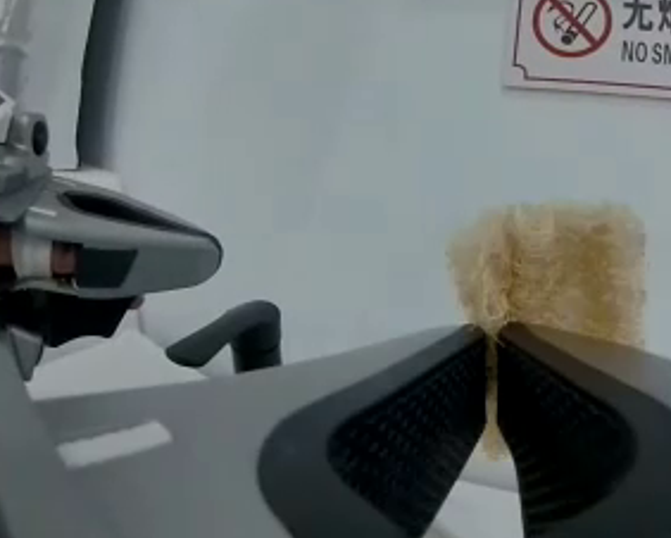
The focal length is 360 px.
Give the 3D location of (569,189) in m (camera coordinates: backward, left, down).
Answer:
(-0.223, -0.169, -0.052)

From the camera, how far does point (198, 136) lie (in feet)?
1.501

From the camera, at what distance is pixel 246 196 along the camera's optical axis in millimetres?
425

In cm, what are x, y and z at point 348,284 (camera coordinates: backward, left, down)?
(-37.0, -1.2, 1.5)

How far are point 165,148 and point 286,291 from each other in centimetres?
26.9

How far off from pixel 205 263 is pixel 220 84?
0.301 meters

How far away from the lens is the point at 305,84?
0.346 metres

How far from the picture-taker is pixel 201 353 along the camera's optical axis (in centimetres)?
25.2

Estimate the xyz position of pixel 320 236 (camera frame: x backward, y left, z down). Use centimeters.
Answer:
(-37.6, 1.5, -3.1)

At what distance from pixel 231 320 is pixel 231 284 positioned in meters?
0.180

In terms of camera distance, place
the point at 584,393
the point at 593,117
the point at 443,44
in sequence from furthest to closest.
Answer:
the point at 443,44, the point at 593,117, the point at 584,393

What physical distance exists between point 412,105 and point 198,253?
0.657ft

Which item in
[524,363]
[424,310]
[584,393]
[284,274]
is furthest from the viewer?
[284,274]

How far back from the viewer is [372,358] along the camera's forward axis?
98 mm

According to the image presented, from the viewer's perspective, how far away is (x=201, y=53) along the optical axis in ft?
1.420

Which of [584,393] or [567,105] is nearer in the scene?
[584,393]

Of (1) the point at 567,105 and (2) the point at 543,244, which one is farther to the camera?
(1) the point at 567,105

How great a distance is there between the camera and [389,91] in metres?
0.294

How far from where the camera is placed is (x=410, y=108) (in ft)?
0.938

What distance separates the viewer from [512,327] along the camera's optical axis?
0.320ft

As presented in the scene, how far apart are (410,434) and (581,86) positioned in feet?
0.837

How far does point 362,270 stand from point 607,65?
0.281 m

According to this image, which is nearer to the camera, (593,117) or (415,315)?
(593,117)
